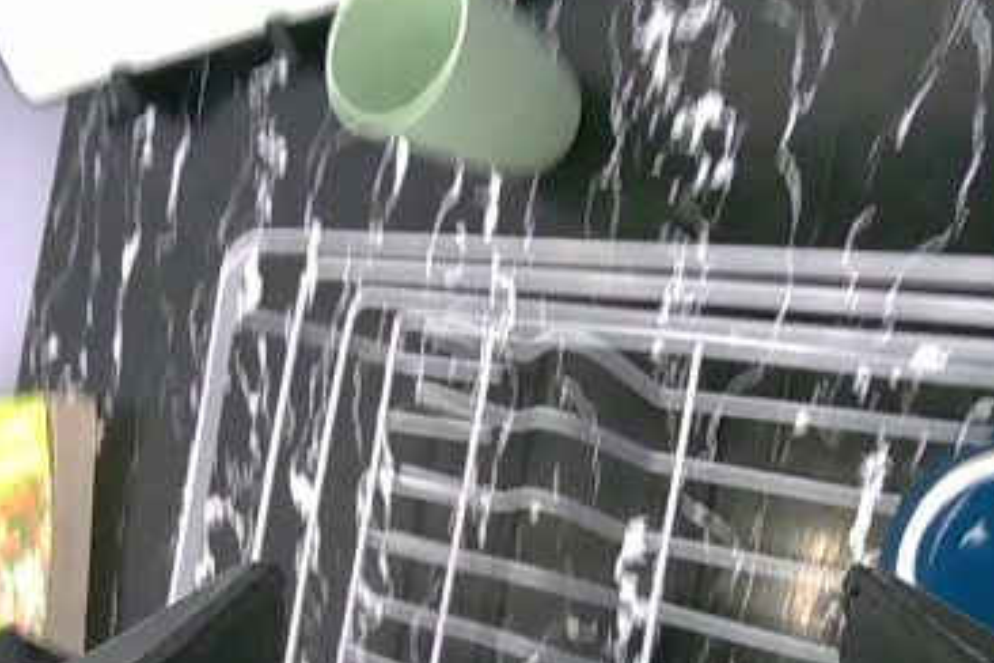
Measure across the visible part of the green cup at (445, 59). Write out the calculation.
Physical span ≈ 11.6 cm
Endpoints: (332, 27), (581, 98)
Apparent span = √((581 - 332)² + (98 - 27)²) = 259 px
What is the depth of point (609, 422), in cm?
48.5
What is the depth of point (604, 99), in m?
0.504
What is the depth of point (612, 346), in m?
0.487
